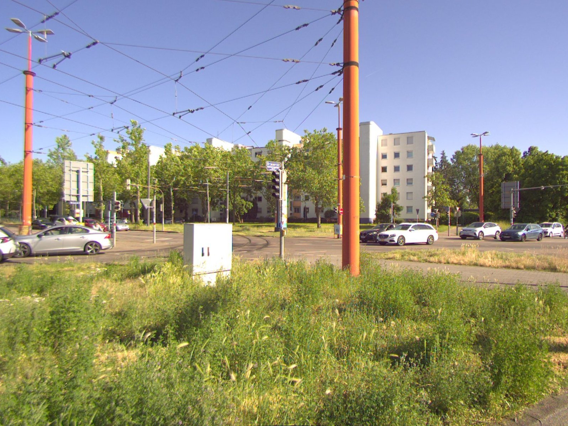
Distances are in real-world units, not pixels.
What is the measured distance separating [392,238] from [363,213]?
50.1 m

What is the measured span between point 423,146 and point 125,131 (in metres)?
55.5

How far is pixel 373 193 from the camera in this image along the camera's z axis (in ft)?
242

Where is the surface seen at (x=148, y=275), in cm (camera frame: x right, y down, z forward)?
(-300, 133, 782)

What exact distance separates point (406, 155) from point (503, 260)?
64224 millimetres

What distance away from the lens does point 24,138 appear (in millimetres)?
21230

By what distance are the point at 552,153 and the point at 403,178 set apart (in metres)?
25.1

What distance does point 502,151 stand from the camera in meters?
77.6

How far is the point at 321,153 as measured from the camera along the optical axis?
55.5 metres

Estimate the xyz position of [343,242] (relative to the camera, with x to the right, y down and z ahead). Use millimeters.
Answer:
(1518, 725, 8800)

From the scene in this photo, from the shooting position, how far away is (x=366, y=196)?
2824 inches

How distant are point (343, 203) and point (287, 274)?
2236mm

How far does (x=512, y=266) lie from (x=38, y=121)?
84.1 ft

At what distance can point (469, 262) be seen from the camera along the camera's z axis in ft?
39.5

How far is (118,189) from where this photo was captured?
7886cm

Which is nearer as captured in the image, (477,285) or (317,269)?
(477,285)

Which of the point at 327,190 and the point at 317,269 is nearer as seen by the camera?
the point at 317,269

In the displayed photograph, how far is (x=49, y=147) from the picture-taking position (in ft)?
185

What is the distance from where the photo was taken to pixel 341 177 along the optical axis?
8.90 meters

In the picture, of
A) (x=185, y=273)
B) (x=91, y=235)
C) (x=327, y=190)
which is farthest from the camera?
(x=327, y=190)

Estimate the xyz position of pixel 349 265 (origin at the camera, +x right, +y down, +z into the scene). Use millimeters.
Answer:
(1658, 1271, 8734)

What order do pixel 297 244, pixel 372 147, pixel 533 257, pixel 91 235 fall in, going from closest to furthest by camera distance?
pixel 533 257 < pixel 91 235 < pixel 297 244 < pixel 372 147

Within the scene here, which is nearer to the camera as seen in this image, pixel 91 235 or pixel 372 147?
pixel 91 235
